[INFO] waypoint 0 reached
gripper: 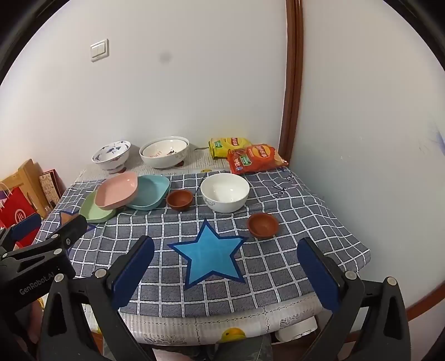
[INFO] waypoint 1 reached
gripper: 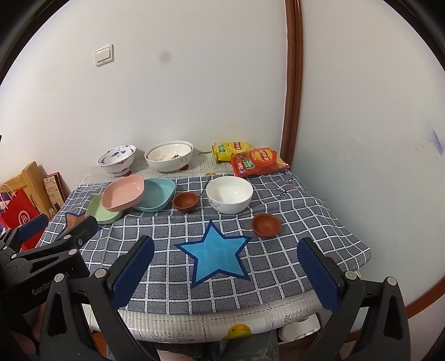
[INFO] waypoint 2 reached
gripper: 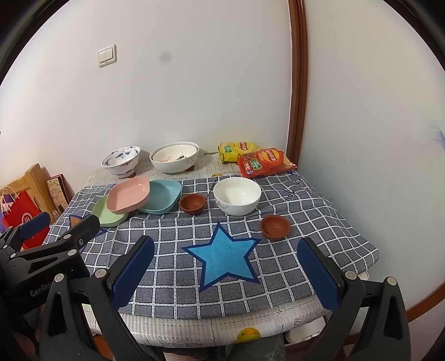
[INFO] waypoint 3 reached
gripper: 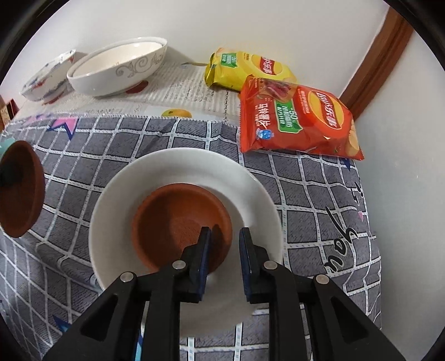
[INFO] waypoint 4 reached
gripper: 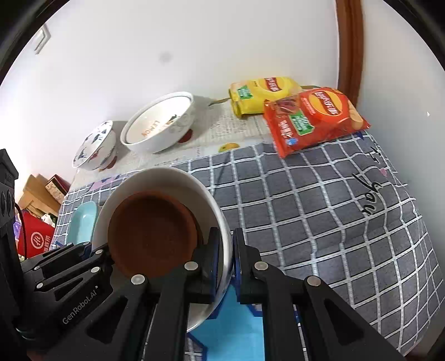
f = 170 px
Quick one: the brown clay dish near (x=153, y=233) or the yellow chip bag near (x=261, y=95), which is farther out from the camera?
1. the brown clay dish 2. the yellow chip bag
2.
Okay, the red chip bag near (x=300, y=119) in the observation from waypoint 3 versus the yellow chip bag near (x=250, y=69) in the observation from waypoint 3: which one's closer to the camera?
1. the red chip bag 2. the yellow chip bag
1.
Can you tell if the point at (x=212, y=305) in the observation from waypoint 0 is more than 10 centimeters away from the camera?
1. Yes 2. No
1.
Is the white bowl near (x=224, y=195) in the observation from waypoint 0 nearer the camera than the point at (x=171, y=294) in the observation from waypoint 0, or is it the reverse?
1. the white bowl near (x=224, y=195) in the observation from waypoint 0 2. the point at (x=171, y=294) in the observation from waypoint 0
2.
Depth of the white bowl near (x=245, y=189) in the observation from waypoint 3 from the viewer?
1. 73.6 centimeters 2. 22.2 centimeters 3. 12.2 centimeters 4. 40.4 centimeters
3.
